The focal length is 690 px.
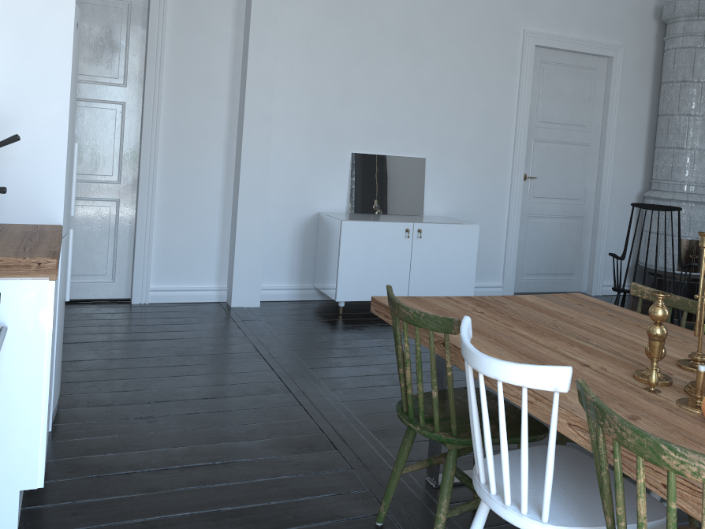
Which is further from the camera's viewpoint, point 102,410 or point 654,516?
point 102,410

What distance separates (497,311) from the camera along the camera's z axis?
2.68 metres

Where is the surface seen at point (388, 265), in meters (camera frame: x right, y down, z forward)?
(0.28, 0.00, 5.41)

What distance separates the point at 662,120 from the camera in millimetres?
6547

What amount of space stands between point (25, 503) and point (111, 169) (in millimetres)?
3081

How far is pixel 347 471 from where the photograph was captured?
290 centimetres

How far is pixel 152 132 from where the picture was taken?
509 cm

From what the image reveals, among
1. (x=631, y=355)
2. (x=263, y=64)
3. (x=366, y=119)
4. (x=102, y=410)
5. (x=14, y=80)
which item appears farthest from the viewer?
(x=366, y=119)

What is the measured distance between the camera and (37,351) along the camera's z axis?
224 cm

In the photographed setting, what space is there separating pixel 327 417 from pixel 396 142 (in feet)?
10.00

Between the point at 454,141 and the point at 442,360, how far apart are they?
366 centimetres

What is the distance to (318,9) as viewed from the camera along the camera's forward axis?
5390 millimetres

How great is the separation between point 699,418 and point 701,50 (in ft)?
18.4

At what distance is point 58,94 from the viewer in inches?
111

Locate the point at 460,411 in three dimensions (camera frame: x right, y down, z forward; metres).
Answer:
(0.36, 0.49, 2.38)

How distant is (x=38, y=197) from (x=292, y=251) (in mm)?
2947

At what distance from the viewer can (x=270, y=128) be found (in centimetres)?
523

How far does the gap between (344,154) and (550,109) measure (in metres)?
2.15

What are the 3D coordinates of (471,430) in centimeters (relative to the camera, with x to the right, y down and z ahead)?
(32, 44, 192)

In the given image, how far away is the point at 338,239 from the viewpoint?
5.27 metres

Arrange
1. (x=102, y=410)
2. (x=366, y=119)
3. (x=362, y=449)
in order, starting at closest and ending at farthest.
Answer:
(x=362, y=449), (x=102, y=410), (x=366, y=119)

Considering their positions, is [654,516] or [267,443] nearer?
[654,516]

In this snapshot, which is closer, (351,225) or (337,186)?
(351,225)
